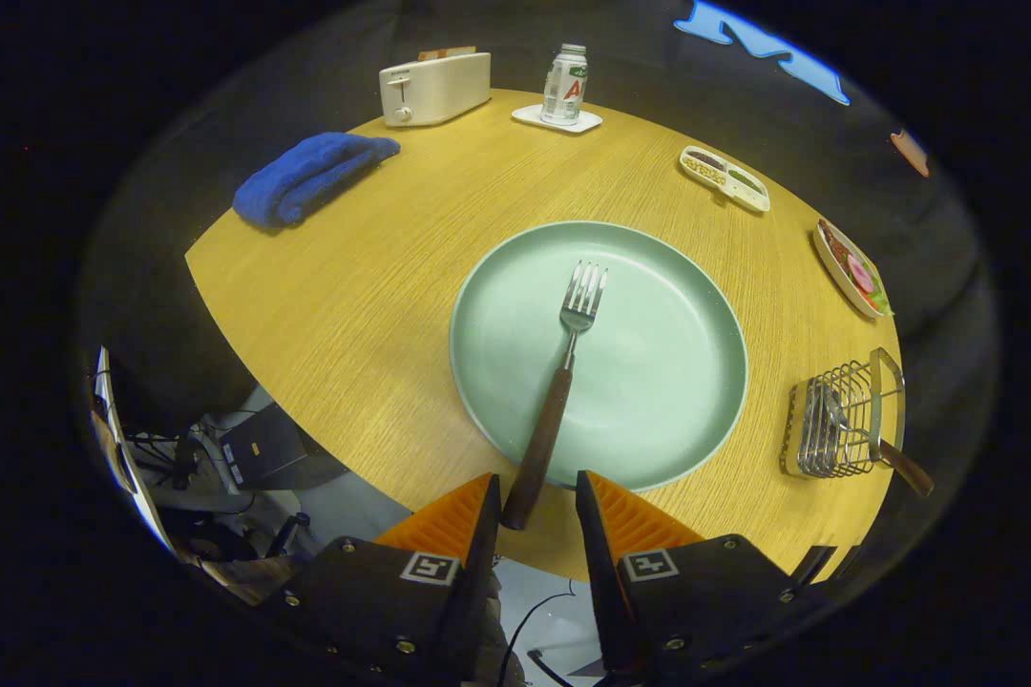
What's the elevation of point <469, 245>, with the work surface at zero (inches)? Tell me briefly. Its height is 0.0 inches.
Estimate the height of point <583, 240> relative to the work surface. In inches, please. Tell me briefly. It's 0.8 inches up.
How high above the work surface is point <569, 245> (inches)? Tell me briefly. It's 0.7 inches up.
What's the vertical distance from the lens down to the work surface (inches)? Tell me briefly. It's 7.7 inches up.
